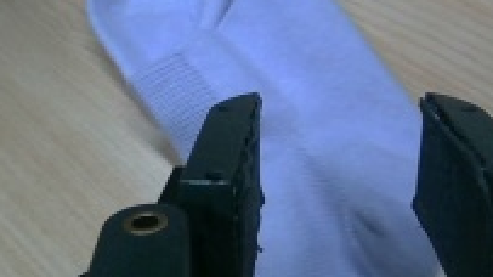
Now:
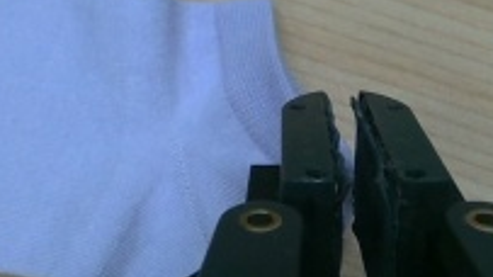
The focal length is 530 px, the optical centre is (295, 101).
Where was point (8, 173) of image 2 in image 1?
[338, 114]
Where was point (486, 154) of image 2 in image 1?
out of view
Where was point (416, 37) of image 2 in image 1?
out of view
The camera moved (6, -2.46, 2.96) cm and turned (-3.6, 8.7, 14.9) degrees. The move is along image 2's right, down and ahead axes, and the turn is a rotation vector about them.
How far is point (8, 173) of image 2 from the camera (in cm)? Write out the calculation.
Same point in image 1: (338, 114)
Lens distortion: small
Corrected for the turn = (338, 114) rotated by (3.6, -8.7, -14.9) degrees = (256, 80)
Disparity in x = 256 - 8 = 248 px
Pixels from centre = 256 - 295 = -39 px
Depth = (focal length × move right - pixels from centre × move ahead) / disparity = (530 × 6 - (-39) × 2.96) / 248 = (3180 - (-115.44)) / 248 = 3295.44 / 248 = 13.3 cm
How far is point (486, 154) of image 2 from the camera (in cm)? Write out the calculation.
Same point in image 1: out of view, so can't triangulate
Depth by eye ≈ 13.6 cm
